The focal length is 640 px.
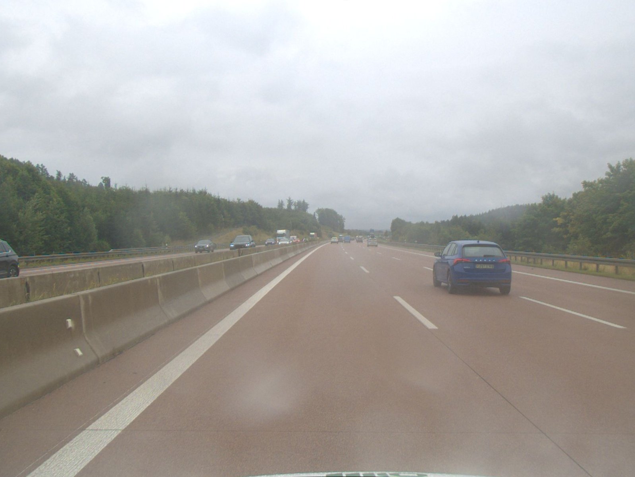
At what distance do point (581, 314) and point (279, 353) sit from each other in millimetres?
7539

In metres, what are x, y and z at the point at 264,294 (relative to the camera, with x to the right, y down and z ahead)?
(-1.38, 1.40, 16.93)

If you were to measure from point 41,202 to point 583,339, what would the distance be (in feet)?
264

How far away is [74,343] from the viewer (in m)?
7.31

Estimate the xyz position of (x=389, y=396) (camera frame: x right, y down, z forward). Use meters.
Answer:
(0.70, 1.46, 6.21)

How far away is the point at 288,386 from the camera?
262 inches

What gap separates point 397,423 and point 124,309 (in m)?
5.18

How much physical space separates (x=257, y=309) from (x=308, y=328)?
2.84 m

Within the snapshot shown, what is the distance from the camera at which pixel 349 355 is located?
8425 mm

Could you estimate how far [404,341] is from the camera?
9404 millimetres

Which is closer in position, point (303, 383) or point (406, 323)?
point (303, 383)

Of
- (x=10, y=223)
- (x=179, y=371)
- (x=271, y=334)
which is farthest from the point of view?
(x=10, y=223)

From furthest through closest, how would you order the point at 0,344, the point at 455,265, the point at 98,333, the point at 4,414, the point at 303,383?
the point at 455,265 → the point at 98,333 → the point at 303,383 → the point at 0,344 → the point at 4,414

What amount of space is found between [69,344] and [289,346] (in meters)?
3.12

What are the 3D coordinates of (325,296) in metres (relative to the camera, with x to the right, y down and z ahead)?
(0.21, 1.43, 16.64)

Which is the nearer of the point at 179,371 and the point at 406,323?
the point at 179,371

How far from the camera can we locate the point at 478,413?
18.3ft

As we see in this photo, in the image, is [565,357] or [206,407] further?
[565,357]

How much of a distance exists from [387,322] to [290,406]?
6005 mm

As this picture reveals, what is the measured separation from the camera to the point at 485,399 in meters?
6.05

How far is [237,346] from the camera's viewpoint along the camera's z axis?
9060 mm

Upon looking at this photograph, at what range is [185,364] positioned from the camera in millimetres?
7674

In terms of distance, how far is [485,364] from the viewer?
775 centimetres
